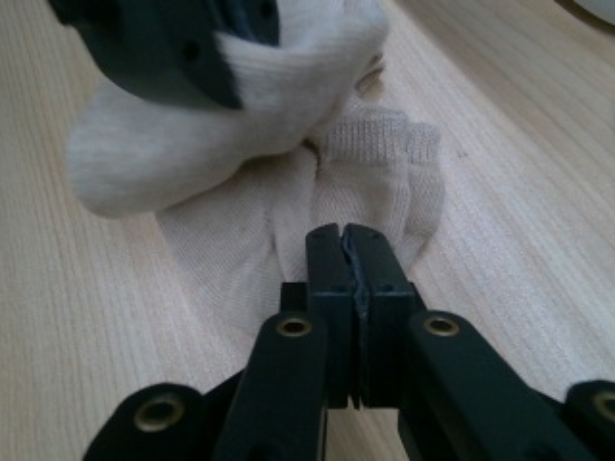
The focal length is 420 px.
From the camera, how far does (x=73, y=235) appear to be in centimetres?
13.0

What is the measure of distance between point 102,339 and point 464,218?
107 mm

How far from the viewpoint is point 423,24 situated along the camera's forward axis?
15.0 cm

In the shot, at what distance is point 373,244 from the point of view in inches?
3.13

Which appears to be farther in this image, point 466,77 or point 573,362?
point 466,77

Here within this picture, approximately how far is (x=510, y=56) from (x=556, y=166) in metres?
0.044

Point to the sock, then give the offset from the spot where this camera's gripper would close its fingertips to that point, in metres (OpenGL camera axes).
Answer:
(371,162), offset (0.008, 0.024, 0.006)

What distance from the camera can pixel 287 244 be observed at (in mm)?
104

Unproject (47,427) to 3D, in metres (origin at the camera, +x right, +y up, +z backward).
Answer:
(-0.067, -0.051, -0.107)

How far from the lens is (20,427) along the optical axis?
0.108 meters

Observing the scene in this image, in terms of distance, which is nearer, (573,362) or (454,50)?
(573,362)

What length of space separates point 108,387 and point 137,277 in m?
0.030

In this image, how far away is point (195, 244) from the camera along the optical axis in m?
0.107

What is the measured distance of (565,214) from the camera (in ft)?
0.381

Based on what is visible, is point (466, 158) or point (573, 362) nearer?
point (573, 362)

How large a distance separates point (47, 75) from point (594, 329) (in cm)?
20.0

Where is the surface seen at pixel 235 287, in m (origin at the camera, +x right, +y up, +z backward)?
(-0.018, -0.014, -0.104)

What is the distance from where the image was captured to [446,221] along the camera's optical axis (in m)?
0.117
